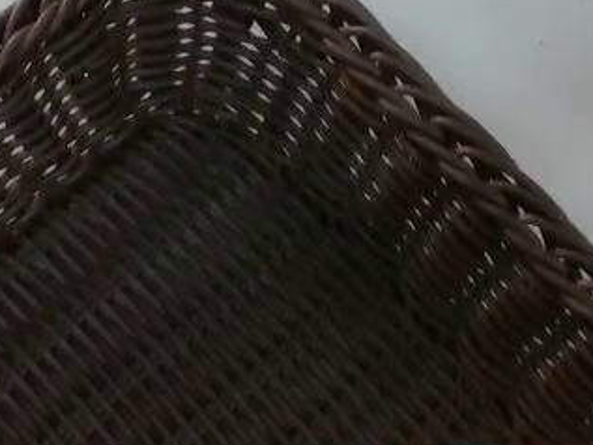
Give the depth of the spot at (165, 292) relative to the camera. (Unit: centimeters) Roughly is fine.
Close to 34 centimeters.

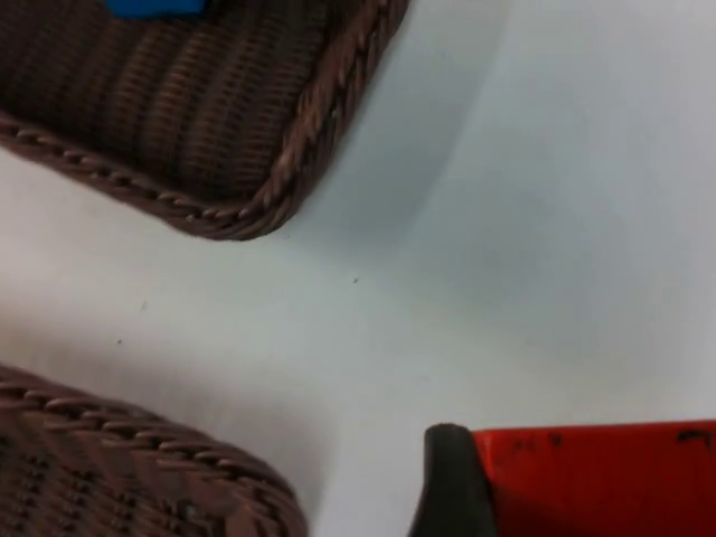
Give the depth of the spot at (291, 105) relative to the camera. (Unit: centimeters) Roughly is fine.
Close to 35 centimeters.

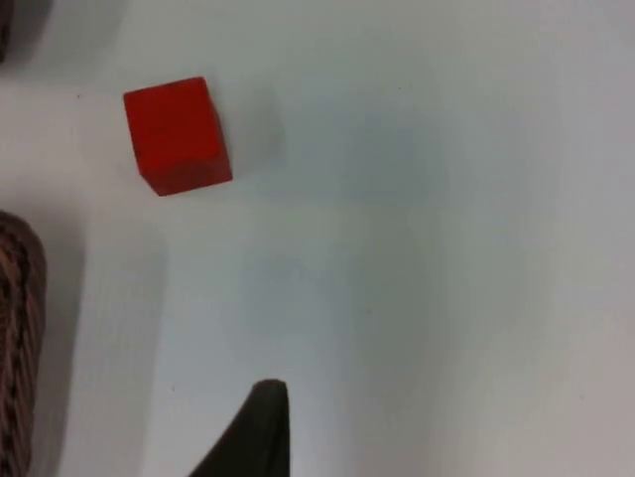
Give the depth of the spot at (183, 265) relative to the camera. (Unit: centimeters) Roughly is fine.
Close to 38 centimeters.

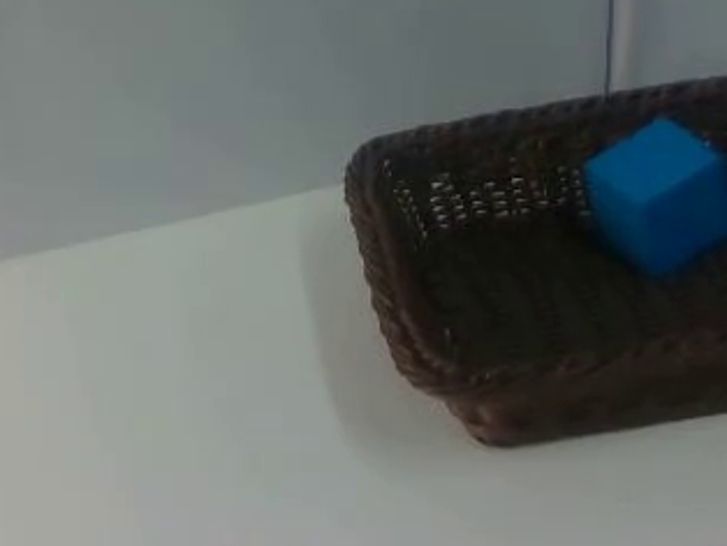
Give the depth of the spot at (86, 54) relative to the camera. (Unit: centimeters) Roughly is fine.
Close to 72 centimeters.

